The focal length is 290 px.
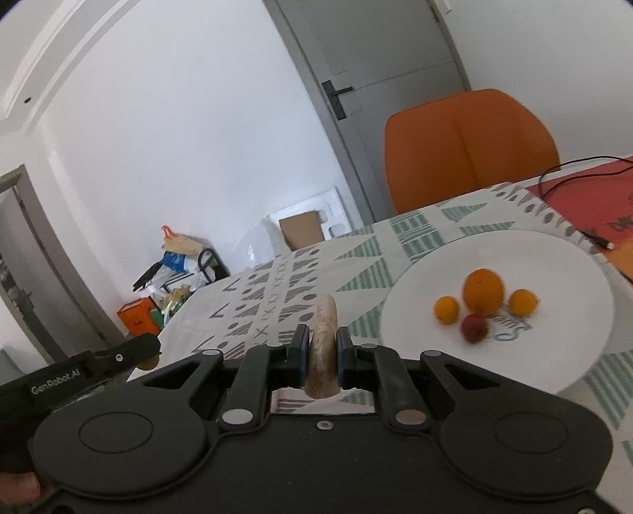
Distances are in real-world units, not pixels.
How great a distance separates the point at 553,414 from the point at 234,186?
1.86 m

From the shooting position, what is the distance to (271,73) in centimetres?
138.3

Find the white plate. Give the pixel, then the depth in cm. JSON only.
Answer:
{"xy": [554, 356], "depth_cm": 16.2}

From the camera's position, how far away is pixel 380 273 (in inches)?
14.60

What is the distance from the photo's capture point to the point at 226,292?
0.53 metres

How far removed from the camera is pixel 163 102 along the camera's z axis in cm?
147.0

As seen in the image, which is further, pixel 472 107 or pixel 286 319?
pixel 472 107

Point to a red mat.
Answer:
(586, 190)

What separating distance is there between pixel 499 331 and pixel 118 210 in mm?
2429

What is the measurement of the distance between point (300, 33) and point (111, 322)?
9.064ft

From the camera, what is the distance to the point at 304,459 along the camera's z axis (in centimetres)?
4.5

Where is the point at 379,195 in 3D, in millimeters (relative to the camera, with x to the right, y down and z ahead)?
(318, -390, 1678)

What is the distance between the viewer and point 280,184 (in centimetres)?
170.3

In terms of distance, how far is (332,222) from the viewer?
5.769 feet

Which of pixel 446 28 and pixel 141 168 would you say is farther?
pixel 141 168

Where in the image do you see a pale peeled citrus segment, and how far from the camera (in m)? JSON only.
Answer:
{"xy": [325, 340], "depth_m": 0.116}

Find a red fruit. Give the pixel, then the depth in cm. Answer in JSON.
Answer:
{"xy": [474, 328], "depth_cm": 21.1}

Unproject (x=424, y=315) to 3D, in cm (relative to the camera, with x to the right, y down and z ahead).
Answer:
(9.1, 4.9, 25.9)

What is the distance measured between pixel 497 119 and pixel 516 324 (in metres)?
0.64

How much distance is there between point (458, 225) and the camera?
15.17 inches

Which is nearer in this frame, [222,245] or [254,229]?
[254,229]
